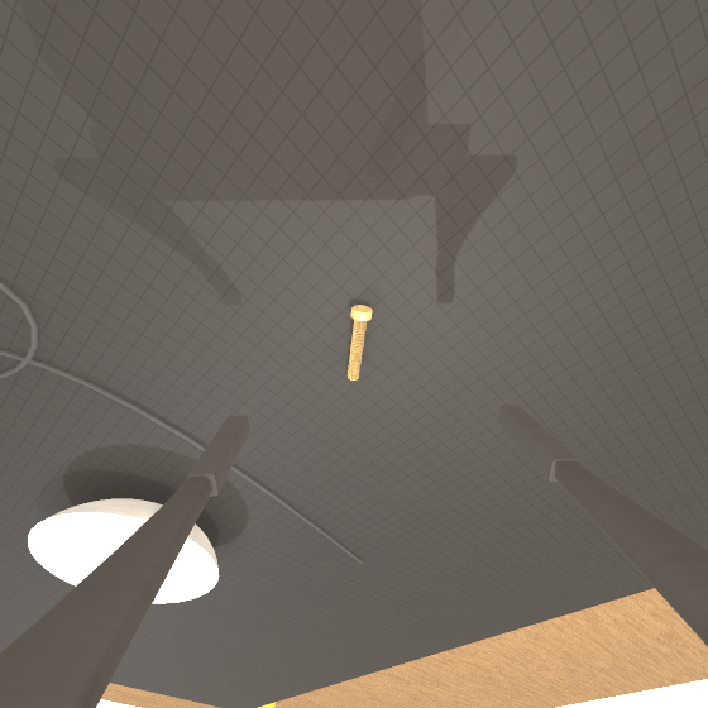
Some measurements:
Input: the depth at the spot at pixel (x=525, y=515) in cm? A rough figure will do.
Output: 30 cm
Input: How far back from the lens is the bolt @ (x=358, y=339) in cm? A rough figure will do.
Output: 19 cm
Input: How far is the bowl @ (x=103, y=535) from me, looking through this camera in cm? A rough figure will do.
Output: 31 cm
